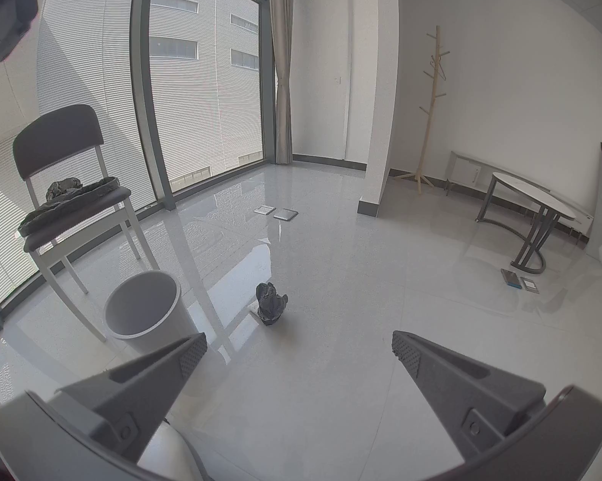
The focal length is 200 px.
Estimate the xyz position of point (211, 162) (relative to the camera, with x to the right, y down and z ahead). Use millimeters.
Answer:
(-877, -764, 1745)

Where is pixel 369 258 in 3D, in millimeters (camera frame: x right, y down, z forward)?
(333, 88, 930)

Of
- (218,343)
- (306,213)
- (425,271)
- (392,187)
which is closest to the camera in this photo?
(218,343)

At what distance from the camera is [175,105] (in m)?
1.210

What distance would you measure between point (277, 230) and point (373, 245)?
0.534 metres

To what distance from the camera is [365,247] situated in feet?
3.277

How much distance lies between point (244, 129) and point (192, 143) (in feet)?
2.368

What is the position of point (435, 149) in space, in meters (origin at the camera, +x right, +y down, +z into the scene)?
(1.463, -0.979, 1.775)

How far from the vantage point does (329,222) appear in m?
1.210

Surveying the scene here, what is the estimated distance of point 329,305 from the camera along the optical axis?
2.310 ft

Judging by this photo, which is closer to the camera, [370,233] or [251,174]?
[370,233]

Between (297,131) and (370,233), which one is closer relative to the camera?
(370,233)

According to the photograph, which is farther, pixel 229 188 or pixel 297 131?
pixel 297 131

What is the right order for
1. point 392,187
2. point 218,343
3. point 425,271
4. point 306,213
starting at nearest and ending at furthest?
point 218,343, point 425,271, point 306,213, point 392,187

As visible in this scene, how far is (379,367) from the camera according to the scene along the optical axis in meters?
0.506

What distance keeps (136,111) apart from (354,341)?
185.9 cm

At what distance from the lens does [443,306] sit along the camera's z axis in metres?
0.676

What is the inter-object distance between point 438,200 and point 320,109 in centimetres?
170.4

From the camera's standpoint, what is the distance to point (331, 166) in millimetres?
2356

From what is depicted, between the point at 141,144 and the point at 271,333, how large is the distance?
1.552 m

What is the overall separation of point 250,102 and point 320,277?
7.122 ft

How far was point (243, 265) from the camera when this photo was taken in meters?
0.869

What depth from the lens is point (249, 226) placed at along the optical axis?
115.3cm
